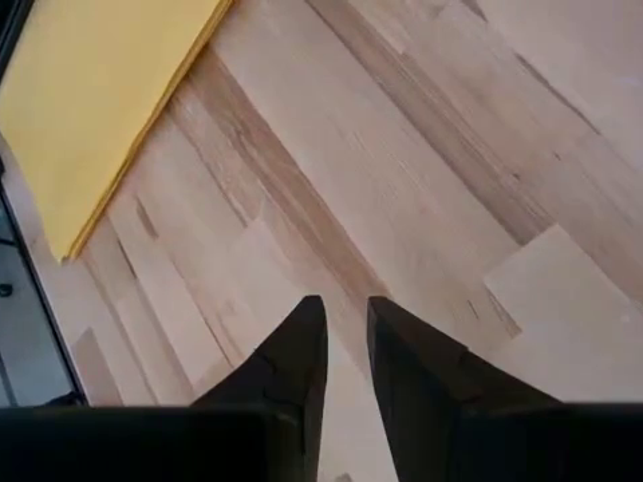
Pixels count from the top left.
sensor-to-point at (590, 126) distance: 0.194 meters
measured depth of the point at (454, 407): 0.059 meters
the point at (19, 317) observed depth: 1.999 meters
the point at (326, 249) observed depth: 0.266 meters
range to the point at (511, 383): 0.065 meters
